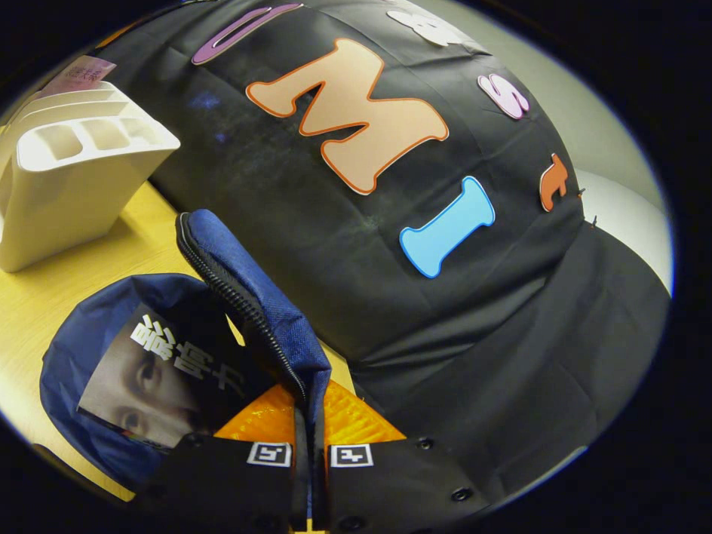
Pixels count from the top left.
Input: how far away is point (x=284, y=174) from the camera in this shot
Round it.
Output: 47 centimetres or so.
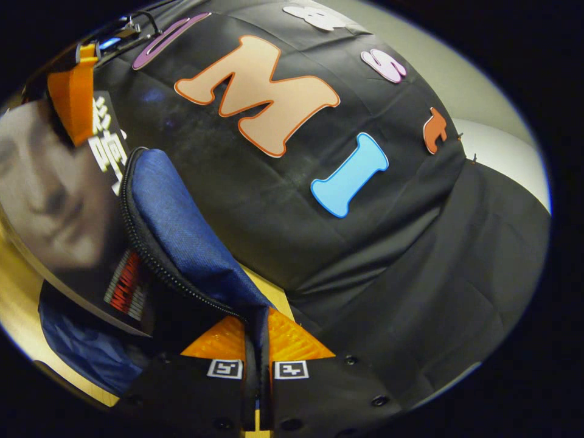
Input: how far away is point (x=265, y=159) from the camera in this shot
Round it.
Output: 51 centimetres or so.
